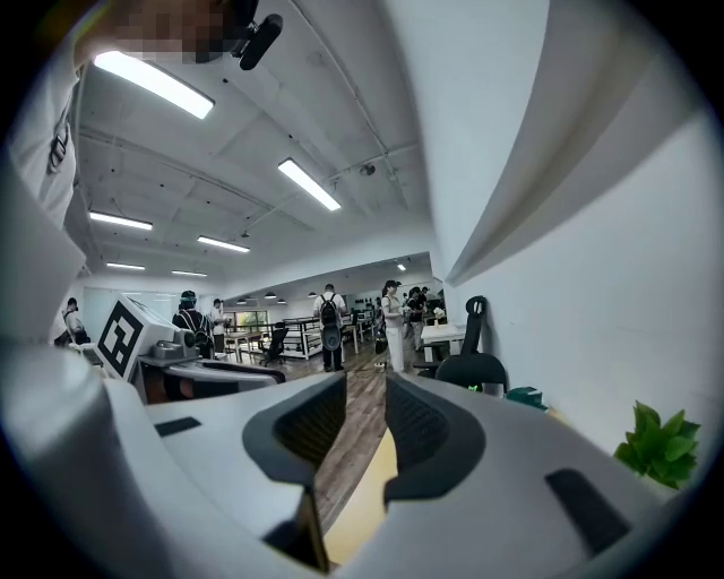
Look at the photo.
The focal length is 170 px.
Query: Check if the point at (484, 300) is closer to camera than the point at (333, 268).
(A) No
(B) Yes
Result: (B) Yes
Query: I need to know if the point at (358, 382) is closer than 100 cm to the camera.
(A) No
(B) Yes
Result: (A) No
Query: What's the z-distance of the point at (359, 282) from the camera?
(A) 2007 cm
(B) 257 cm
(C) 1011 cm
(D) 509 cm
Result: (D) 509 cm
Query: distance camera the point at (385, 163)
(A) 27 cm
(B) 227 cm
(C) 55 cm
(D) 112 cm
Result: (B) 227 cm
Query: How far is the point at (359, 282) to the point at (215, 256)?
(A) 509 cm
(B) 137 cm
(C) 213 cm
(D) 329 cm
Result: (A) 509 cm
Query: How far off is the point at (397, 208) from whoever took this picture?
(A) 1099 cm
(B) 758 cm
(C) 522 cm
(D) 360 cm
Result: (D) 360 cm
